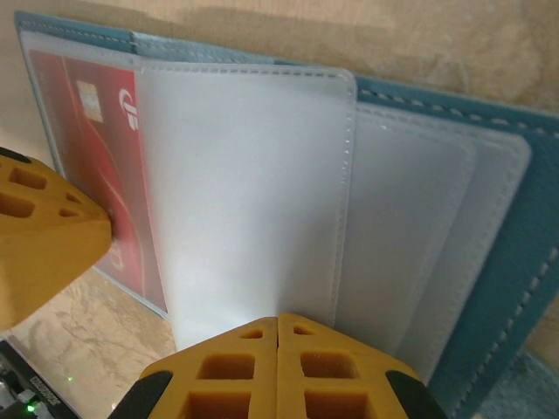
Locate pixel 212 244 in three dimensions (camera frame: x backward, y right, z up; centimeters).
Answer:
(-9.8, -1.8, -1.1)

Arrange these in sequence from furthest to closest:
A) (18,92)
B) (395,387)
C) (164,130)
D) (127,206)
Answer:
(18,92) > (127,206) > (164,130) > (395,387)

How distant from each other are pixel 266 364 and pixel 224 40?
0.071 meters

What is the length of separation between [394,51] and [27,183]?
0.402 ft

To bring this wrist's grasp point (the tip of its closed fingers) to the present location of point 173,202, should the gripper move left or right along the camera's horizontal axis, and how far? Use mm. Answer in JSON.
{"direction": "left", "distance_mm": 31}

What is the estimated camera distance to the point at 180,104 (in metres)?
0.085

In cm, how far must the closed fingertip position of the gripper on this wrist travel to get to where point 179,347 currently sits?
6.3

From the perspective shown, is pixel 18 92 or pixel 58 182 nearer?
pixel 58 182

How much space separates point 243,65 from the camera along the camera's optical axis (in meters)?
0.074

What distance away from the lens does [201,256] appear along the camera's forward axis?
0.103m

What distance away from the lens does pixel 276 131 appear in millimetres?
74

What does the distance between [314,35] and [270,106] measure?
1.6 cm

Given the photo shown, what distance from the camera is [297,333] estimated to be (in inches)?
3.24

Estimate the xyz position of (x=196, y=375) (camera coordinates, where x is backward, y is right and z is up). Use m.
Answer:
(-0.063, -0.015, -0.031)

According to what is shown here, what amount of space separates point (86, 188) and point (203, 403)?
3.91 inches

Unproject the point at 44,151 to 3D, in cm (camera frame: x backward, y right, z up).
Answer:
(-15.1, -10.3, 2.5)

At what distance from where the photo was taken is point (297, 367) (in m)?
0.065

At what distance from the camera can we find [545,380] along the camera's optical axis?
0.212 feet

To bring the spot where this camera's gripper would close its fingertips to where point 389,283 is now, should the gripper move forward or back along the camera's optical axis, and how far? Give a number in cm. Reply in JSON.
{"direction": "back", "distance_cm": 2.0}

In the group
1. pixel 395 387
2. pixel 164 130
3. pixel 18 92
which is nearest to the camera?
pixel 395 387

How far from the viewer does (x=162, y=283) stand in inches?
4.90

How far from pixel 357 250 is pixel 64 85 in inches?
4.15

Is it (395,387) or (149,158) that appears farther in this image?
(149,158)

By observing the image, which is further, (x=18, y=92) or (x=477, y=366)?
(x=18, y=92)

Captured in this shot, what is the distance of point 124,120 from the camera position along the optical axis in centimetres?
10.0

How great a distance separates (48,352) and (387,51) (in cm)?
34.2

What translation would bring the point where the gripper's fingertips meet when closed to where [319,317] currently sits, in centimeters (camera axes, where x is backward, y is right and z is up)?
(0.6, 1.0, 0.6)
